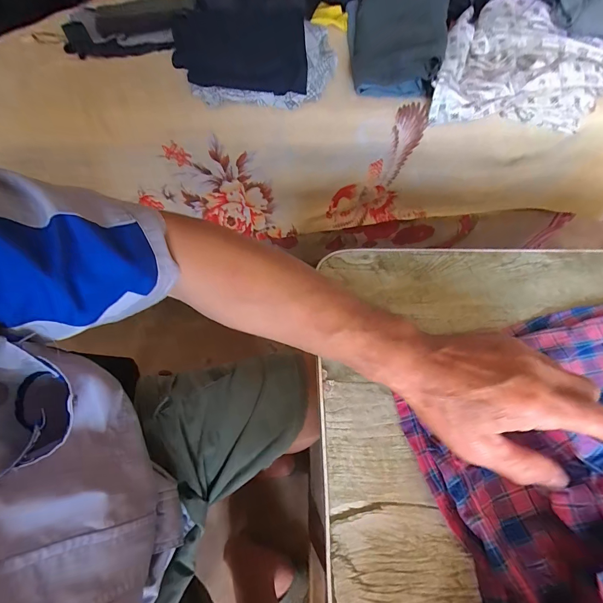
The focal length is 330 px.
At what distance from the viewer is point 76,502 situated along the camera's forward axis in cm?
23.9

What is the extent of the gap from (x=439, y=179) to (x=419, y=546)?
627mm

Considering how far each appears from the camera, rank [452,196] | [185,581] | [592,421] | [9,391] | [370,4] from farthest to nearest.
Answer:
[452,196] → [370,4] → [185,581] → [9,391] → [592,421]

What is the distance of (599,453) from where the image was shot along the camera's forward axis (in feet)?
0.726

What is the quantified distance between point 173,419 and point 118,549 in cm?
15.5

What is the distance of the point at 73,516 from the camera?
23.8cm

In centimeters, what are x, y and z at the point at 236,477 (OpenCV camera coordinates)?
(-9.2, 24.6, 45.2)

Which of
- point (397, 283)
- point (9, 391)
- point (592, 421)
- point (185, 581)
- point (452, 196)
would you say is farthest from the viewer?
point (452, 196)

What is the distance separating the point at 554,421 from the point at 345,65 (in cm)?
60.2

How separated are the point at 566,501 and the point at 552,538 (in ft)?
0.110

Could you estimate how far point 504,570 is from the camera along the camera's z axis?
0.217 metres

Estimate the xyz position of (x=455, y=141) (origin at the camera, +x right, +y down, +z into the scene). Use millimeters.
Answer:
(269, -280, 602)

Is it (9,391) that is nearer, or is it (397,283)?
(9,391)

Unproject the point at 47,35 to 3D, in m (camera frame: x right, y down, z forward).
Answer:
(-0.517, -0.539, 0.672)

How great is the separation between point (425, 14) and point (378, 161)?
0.838ft

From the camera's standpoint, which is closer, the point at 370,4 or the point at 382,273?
the point at 382,273

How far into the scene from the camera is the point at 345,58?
1.908ft

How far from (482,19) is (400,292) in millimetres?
582

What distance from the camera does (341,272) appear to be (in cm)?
33.9

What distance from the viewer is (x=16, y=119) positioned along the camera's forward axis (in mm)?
624

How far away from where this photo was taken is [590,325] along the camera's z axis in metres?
0.317

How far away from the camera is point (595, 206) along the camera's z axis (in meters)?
0.710
